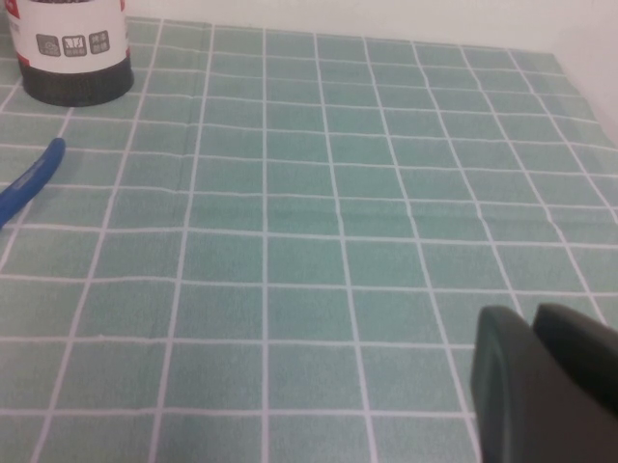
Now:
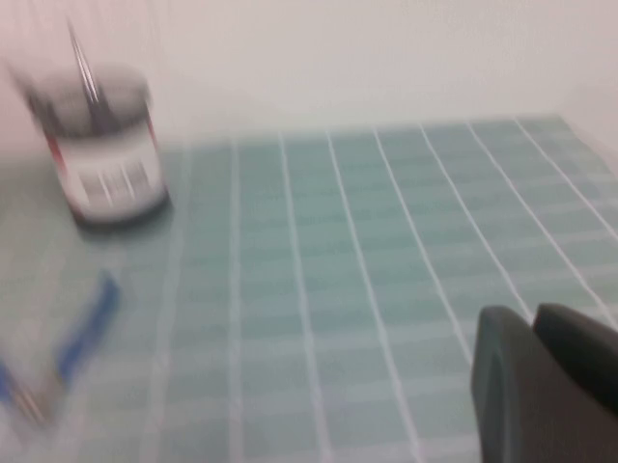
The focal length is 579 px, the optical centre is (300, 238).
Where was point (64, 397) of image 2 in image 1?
out of view
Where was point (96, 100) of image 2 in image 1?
out of view
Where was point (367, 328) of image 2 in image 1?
[313, 152]
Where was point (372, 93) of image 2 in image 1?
out of view
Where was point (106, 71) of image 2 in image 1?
out of view
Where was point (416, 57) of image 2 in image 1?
out of view
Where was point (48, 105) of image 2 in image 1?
out of view
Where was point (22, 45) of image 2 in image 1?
out of view
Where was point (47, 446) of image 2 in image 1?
out of view
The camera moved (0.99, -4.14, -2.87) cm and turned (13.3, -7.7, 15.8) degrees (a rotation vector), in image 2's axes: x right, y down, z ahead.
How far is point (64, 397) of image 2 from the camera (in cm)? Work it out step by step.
In image 1: out of view, so can't triangulate
Estimated depth: about 38.8 cm
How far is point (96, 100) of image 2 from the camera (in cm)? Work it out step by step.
In image 1: out of view, so can't triangulate
Estimated depth: about 50.7 cm
